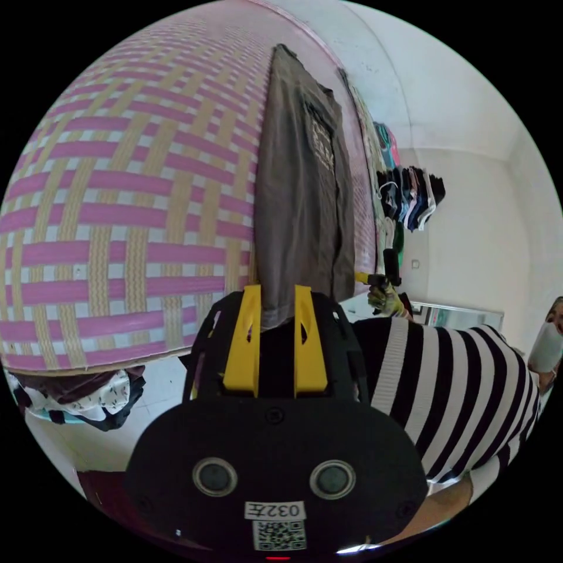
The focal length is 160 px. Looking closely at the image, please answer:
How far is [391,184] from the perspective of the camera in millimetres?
694

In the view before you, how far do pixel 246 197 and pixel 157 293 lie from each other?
121 mm

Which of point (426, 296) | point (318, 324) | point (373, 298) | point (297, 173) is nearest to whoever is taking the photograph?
point (318, 324)

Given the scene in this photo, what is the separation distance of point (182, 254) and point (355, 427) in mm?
144

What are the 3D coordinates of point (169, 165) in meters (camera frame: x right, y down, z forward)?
(-0.088, -0.093, 0.088)

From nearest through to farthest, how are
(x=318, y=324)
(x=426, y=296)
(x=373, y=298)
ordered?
(x=318, y=324)
(x=373, y=298)
(x=426, y=296)

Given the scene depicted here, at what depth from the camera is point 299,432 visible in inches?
1.58

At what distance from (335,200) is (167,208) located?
0.326 m

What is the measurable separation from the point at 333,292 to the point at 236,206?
26.3 cm

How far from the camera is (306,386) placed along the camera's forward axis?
61 mm

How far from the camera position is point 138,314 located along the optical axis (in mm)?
89

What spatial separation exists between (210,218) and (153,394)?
1.103 m

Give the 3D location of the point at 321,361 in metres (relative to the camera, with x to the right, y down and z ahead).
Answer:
(0.018, 0.035, 0.070)

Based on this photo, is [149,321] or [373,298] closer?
[149,321]

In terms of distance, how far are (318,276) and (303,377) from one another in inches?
8.86

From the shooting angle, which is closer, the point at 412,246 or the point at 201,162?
the point at 201,162

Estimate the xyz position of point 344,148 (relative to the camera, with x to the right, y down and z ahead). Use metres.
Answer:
(0.174, -0.393, 0.352)

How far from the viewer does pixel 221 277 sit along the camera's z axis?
142 millimetres

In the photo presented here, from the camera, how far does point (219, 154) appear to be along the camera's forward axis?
4.63 inches

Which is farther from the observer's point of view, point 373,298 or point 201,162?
point 373,298

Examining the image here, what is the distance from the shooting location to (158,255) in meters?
0.097

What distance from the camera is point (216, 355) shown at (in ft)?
0.231

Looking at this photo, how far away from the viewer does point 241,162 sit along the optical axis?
0.138 metres
